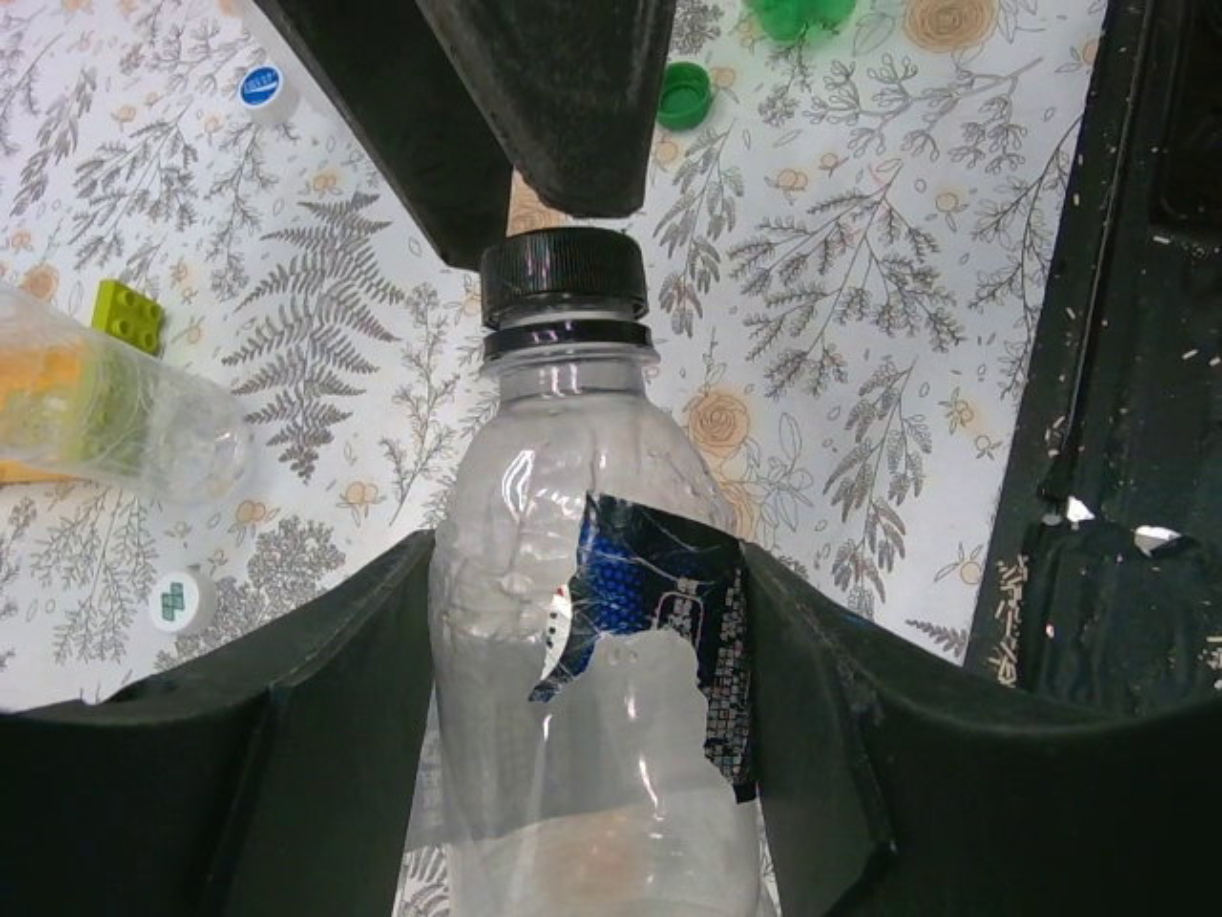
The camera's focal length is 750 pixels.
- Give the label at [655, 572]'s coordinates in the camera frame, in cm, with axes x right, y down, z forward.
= (0.9, 1.5, 10.8)
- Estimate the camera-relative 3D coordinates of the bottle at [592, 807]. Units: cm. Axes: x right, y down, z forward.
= (0.0, 4.8, 10.5)
